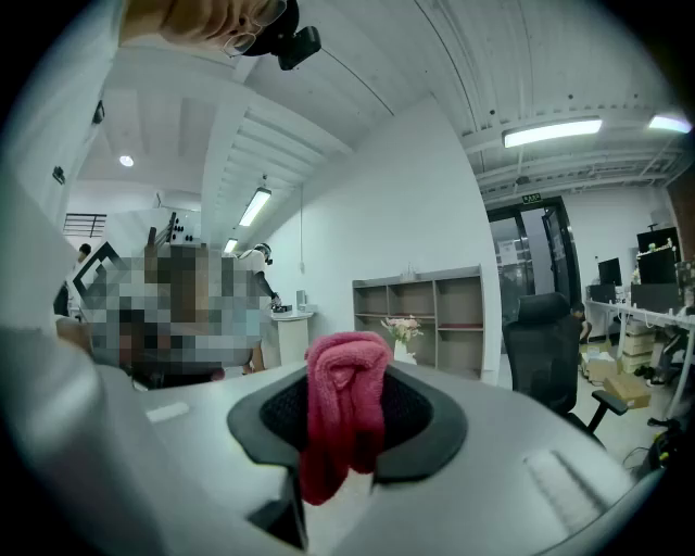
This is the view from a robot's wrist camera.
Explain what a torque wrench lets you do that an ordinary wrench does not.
It lets you tighten a bolt to a chosen torque.
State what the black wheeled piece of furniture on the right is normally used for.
sitting at a desk
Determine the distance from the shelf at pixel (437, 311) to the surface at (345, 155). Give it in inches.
around 73.1 in
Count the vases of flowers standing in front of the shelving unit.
There is one vase of flowers.
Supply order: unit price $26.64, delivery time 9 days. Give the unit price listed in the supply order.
$26.64
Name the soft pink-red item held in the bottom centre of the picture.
a folded cloth
